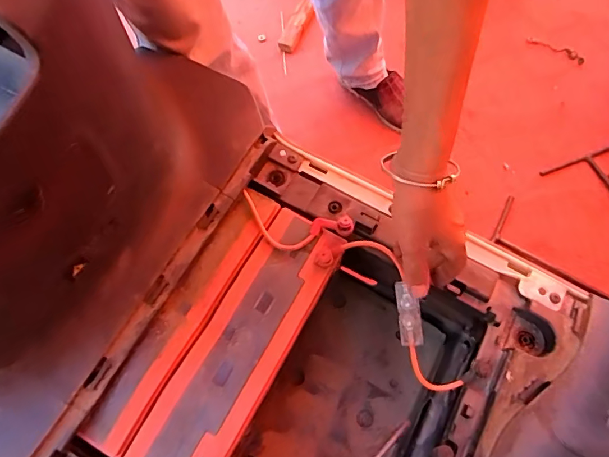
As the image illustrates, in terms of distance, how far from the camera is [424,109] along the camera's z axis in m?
0.293

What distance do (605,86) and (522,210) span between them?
35.5cm

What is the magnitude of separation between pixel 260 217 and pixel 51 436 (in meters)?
0.244

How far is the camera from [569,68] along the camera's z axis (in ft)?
3.108

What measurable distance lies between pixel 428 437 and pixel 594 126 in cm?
73.0

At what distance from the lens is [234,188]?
438 mm

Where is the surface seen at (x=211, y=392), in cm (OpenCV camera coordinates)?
(-7.9, 14.0, 39.1)

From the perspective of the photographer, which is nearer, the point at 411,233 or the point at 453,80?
the point at 453,80

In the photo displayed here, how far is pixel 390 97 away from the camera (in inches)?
34.29

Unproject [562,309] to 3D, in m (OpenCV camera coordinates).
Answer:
(0.245, 0.077, 0.420)

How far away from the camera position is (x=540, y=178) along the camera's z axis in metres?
0.835

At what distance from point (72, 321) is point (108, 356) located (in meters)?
0.042

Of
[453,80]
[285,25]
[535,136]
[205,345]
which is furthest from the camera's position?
[285,25]

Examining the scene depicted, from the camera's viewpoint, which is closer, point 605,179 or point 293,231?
point 293,231

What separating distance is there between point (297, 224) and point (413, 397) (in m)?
0.266

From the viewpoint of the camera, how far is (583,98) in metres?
0.901

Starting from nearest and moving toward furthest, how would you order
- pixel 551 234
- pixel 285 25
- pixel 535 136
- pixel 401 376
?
pixel 401 376, pixel 551 234, pixel 535 136, pixel 285 25

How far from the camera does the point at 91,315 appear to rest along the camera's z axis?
1.234ft

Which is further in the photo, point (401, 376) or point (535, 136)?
point (535, 136)

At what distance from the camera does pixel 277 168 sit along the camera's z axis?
473mm

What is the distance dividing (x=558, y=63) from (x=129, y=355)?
104.1 centimetres

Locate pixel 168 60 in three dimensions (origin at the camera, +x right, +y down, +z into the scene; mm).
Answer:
(-143, -176, 471)

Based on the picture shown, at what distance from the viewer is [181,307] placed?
0.415m
